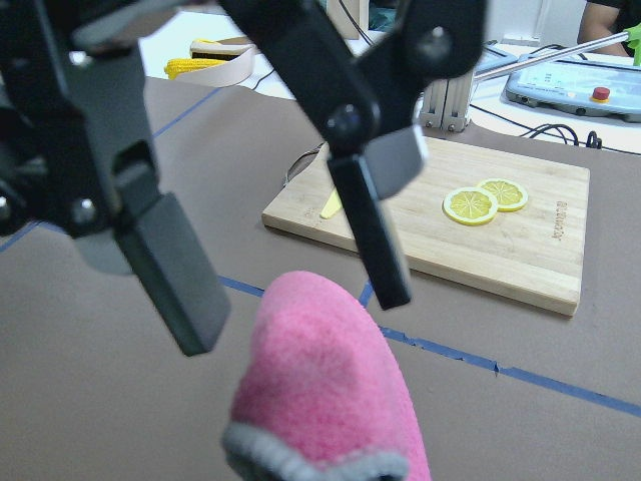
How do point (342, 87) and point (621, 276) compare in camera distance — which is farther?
point (621, 276)

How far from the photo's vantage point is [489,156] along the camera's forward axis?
59.4 cm

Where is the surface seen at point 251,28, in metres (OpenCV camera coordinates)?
(-0.016, -0.047, 0.103)

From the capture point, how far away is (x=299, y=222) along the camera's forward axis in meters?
0.503

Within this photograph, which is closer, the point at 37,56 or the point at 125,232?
the point at 37,56

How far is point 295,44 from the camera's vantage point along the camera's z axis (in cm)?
10.5

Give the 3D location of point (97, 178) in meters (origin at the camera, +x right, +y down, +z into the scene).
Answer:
(-0.053, -0.014, 0.109)

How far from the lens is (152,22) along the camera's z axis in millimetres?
103

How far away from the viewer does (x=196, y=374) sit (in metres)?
0.383

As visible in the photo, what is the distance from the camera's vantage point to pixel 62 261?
19.30 inches

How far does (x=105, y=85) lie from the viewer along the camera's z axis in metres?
0.110

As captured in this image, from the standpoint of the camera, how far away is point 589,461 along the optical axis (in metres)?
0.322

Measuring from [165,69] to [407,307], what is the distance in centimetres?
88.0

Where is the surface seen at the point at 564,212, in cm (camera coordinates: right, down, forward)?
(26.4, -2.8, 50.5)

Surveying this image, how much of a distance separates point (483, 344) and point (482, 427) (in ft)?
0.250

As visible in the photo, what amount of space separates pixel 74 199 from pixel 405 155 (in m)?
0.083

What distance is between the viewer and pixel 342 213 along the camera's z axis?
514mm

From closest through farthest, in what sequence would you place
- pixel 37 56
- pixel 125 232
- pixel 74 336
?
pixel 37 56
pixel 125 232
pixel 74 336

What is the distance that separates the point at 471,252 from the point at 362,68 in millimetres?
382

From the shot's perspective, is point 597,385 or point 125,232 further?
point 597,385

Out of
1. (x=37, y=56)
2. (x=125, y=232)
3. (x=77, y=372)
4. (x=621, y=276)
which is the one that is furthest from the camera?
(x=621, y=276)

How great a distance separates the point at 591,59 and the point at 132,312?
1.135 metres

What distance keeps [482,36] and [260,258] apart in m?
0.401
